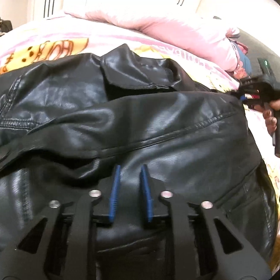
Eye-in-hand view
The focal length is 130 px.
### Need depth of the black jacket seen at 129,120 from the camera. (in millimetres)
125 millimetres

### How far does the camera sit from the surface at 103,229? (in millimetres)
70 millimetres

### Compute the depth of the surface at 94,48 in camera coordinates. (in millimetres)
250 millimetres

